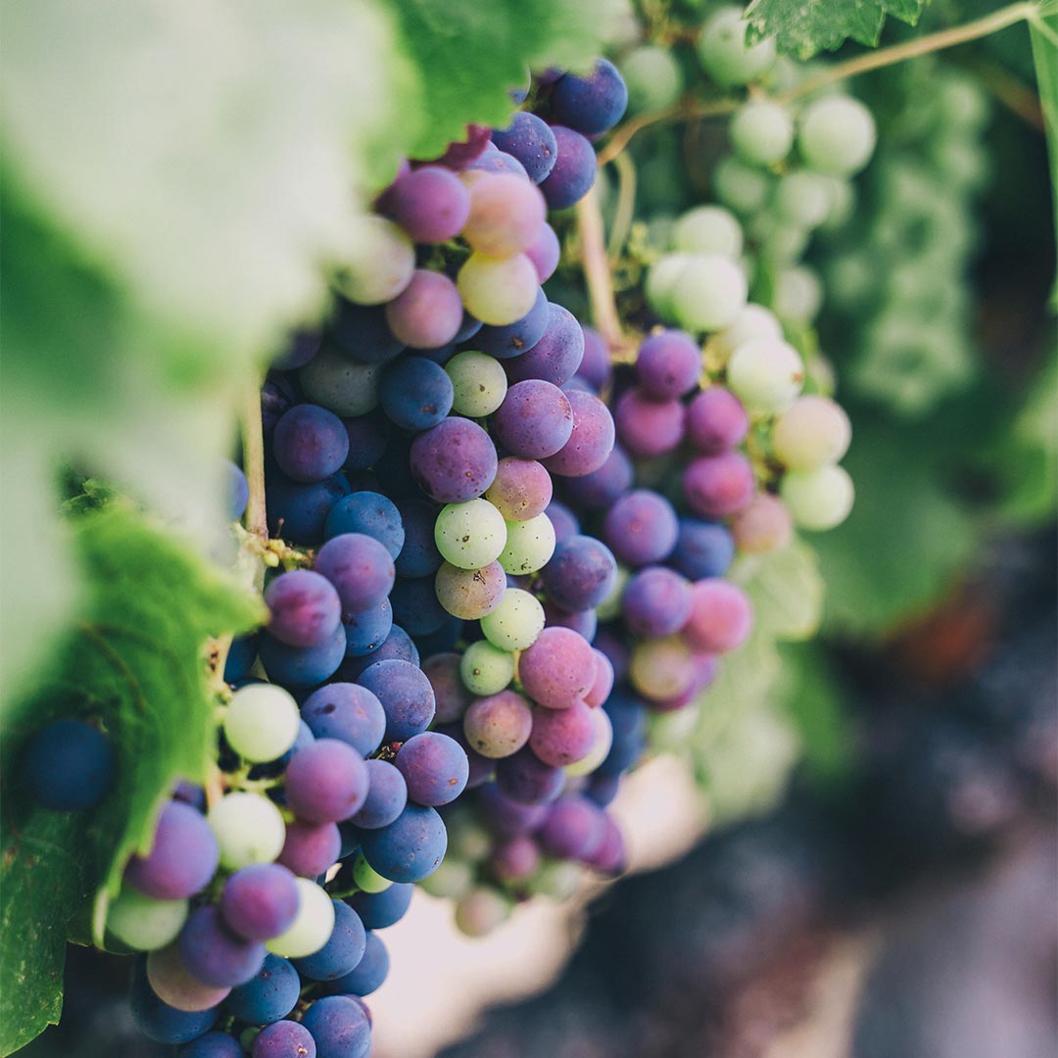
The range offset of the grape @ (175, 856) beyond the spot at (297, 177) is 4.2cm.
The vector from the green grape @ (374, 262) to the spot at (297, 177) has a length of 5.1cm.
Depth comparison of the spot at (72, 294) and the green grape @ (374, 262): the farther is the green grape @ (374, 262).
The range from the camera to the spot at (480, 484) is 25.0cm.
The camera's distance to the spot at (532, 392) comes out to 25.3cm.
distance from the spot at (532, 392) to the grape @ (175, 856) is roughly 9.1cm
